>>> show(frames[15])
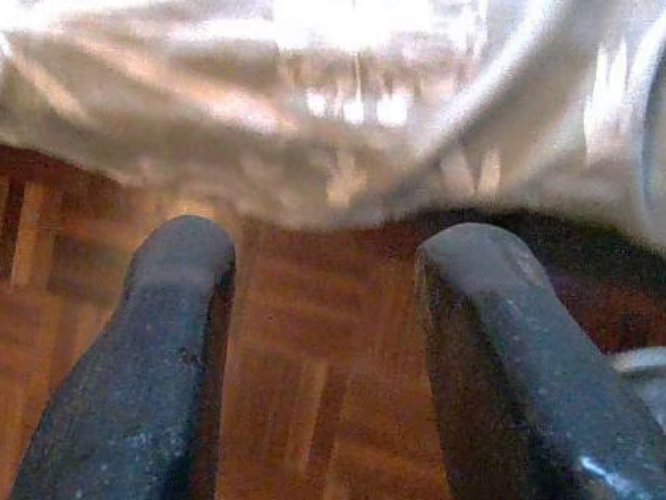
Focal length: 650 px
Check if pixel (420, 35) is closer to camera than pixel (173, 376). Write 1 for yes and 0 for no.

0

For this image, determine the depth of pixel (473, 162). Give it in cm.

26.9

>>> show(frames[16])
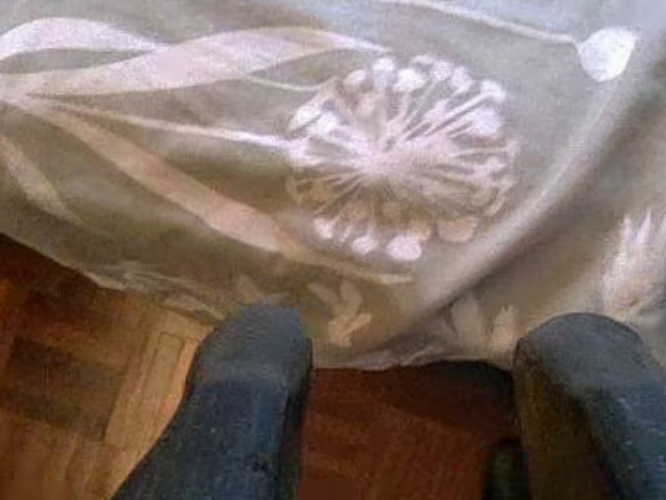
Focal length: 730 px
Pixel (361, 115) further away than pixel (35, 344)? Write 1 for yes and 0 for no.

0

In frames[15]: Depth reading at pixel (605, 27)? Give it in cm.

23.5

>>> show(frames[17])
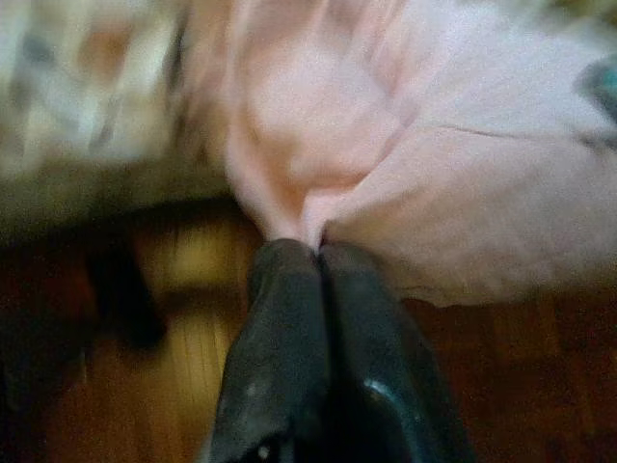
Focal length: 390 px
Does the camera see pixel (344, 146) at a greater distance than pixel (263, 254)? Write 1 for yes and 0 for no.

1

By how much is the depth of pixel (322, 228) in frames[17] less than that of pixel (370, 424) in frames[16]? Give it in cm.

57.2

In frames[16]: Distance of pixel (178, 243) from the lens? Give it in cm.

31.4

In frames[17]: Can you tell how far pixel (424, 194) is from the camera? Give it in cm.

8.5

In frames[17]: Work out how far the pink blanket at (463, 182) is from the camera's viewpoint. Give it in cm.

8.3

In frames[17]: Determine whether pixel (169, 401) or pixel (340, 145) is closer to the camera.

pixel (340, 145)

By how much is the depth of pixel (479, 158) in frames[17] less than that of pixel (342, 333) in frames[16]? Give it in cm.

23.9

